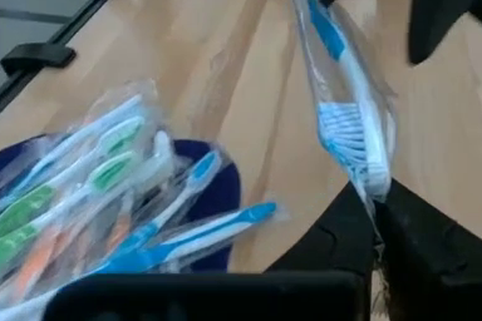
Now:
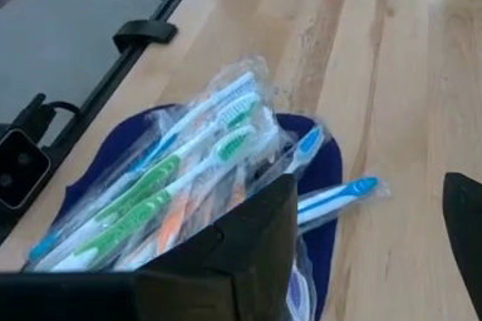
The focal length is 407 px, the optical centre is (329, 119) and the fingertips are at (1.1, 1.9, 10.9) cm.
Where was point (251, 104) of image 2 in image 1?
[136, 129]
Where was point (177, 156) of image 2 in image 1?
[49, 186]
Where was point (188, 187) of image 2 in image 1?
[60, 220]
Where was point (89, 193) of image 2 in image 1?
out of view
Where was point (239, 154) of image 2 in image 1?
[120, 182]
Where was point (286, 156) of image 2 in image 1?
[178, 182]
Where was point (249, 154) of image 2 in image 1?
[134, 182]
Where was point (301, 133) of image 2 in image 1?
[196, 159]
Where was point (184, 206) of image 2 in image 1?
[54, 240]
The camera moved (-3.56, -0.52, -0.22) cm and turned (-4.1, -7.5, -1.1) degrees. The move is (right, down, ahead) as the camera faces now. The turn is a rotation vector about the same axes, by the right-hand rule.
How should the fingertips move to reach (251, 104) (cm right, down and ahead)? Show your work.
In image 1: (136, 129)
Lens distortion: small
Without the rotation = (136, 129) rotated by (4.1, 7.5, 1.1) degrees = (198, 97)
Parallax in x = 198 - 251 = -53 px
Pixels from centre = 198 - 329 = -131 px
Depth = (focal length × move right - pixels from centre × move ahead) / parallax = (407 × (-3.56) - (-131) × (-0.22)) / (-53) = (-1448.92 - 28.82) / (-53) = -1477.74 / (-53) = 27.9 cm
Right of the camera = (x - centre x) × depth / focal length = (251 - 329) × 27.9 / 407 = -5.3 cm
Down from the camera = (y - centre y) × depth / focal length = (104 - 119) × 27.9 / 407 = -1.0 cm
From the fingertips = (right, down, depth) - fingertips = (-5.3, -1.0, 27.9) - (1.1, 1.9, 10.9) = (-6.4, -2.9, 17.0) cm
Between the fingers? no
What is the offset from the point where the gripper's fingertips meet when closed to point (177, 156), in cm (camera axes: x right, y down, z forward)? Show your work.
In image 1: (49, 186)
Lens distortion: small
Without the rotation = (49, 186) rotated by (4.1, 7.5, 1.1) degrees = (122, 148)
Parallax in x = 122 - 177 = -55 px
Pixels from centre = 122 - 329 = -207 px
Depth = (focal length × move right - pixels from centre × move ahead) / parallax = (407 × (-3.56) - (-207) × (-0.22)) / (-55) = (-1448.92 - 45.54) / (-55) = -1494.46 / (-55) = 27.2 cm
Right of the camera = (x - centre x) × depth / focal length = (177 - 329) × 27.2 / 407 = -10.2 cm
Down from the camera = (y - centre y) × depth / focal length = (156 - 119) × 27.2 / 407 = 2.5 cm
From the fingertips = (right, down, depth) - fingertips = (-10.2, 2.5, 27.2) - (1.1, 1.9, 10.9) = (-11.3, 0.6, 16.3) cm
Between the fingers? no
